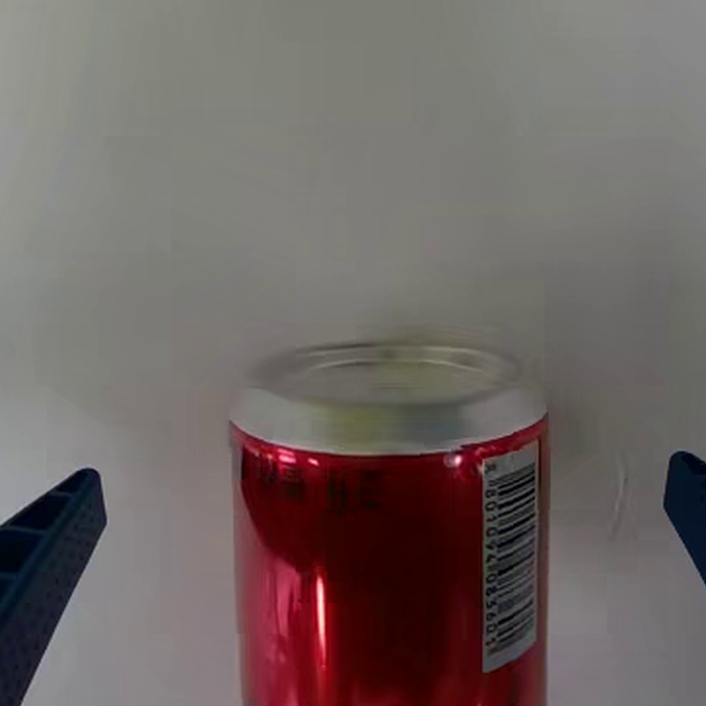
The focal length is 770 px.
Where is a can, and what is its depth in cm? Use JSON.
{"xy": [393, 547], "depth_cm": 10.5}
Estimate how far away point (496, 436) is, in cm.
10.9
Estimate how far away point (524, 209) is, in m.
0.149
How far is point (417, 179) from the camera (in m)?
0.151
